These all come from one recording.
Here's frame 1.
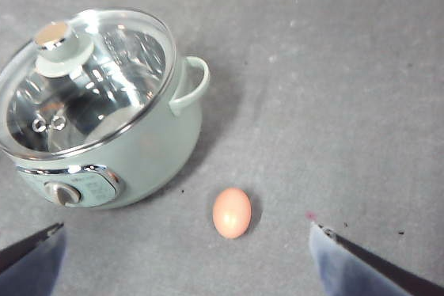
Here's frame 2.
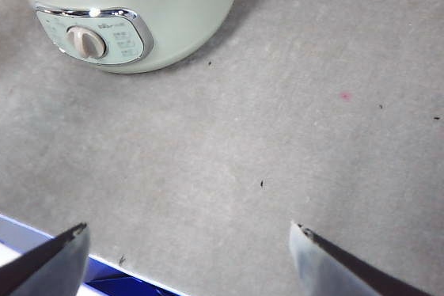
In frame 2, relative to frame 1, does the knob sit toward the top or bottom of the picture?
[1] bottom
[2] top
[2]
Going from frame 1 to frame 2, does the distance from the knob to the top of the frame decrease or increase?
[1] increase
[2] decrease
[2]
